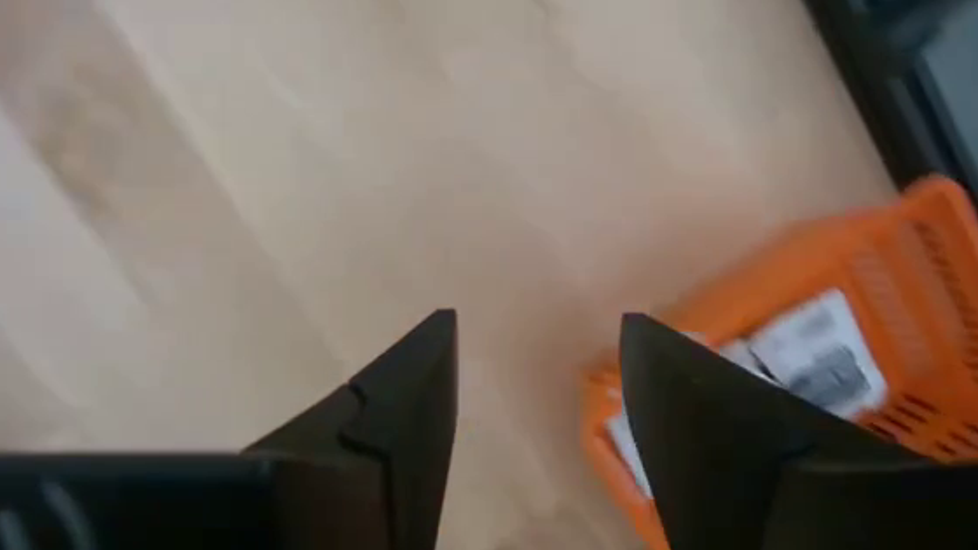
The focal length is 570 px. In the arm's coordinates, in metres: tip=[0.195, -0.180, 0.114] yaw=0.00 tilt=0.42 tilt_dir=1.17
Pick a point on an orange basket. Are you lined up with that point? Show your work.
Orange basket: at (903, 255)
Spot straight below the gripper: (457, 307)
Offset right in the image ≈ 0.166 m
Offset up in the image ≈ 0.021 m
Image right, in the arm's axes = (cos(yaw), sin(yaw)) = (cos(0.00), sin(0.00)) = (1.000, 0.000)
Image up, in the arm's axes = (-sin(yaw), cos(yaw)) = (0.000, 1.000)
Move = offset right × image right + offset up × image up = 0.166 × (1.000, 0.000) + 0.021 × (0.000, 1.000) = (0.166, 0.021) m
Goal = tip + move = (0.195, -0.180) + (0.166, 0.021) = (0.361, -0.159) m
Length of the move = √(0.166² + 0.021²) = 0.167 m
Lined up (within 0.02 m)? 0.167 ≥ 0.02, so no
